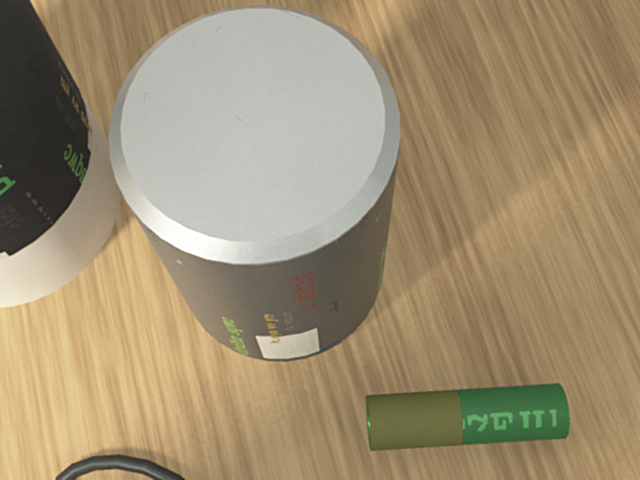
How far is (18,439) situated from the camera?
0.293 meters

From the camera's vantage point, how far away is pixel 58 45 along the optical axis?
35.1cm

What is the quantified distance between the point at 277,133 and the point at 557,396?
0.134 m

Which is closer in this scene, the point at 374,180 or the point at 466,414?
the point at 374,180

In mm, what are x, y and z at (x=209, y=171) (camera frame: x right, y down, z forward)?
(-27, -17, 206)

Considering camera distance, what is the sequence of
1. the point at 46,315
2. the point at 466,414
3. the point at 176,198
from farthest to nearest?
the point at 46,315, the point at 466,414, the point at 176,198

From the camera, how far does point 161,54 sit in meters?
0.218

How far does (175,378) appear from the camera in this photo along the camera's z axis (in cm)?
29.9

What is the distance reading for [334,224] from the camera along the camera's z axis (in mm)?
202

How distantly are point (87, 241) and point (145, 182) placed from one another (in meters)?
0.109

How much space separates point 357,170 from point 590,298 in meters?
0.139

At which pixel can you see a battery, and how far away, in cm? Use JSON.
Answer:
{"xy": [467, 416], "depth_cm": 27.3}

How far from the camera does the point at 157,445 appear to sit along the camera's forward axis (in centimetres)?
29.1

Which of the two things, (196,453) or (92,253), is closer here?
(196,453)

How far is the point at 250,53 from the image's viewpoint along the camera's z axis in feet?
0.714

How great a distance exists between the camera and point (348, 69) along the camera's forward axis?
8.47 inches

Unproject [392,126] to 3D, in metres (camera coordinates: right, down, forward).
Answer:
(0.018, -0.028, 0.211)

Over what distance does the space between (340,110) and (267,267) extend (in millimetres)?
43
